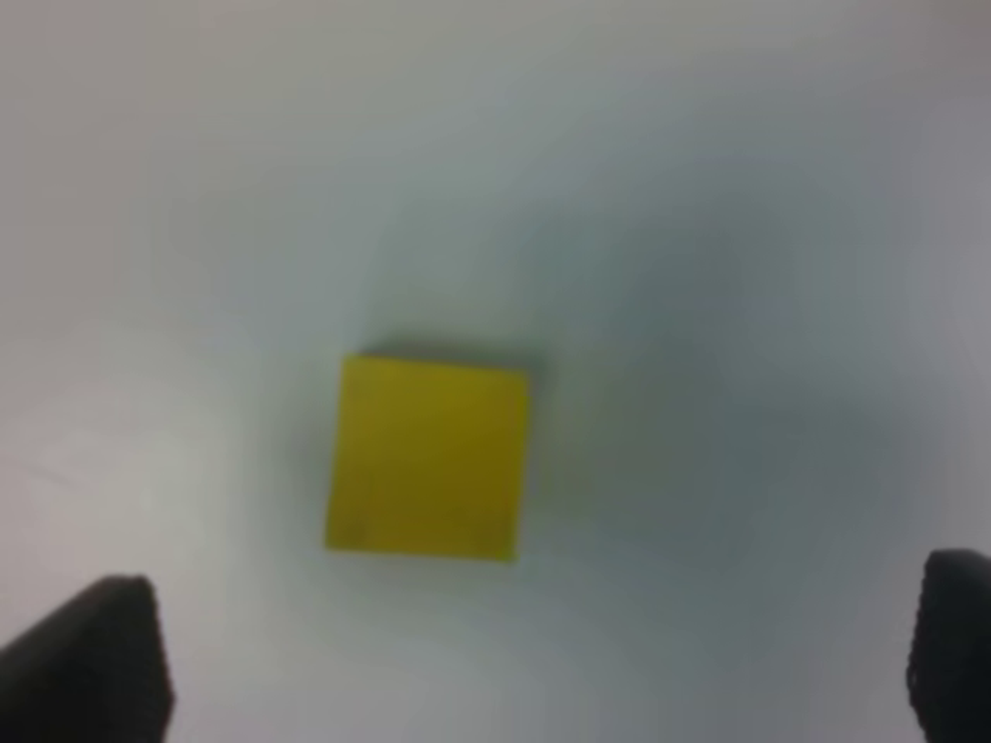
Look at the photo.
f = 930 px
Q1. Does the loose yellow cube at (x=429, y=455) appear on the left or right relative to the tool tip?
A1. left

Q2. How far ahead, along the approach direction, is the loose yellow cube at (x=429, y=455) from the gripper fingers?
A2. 67 millimeters

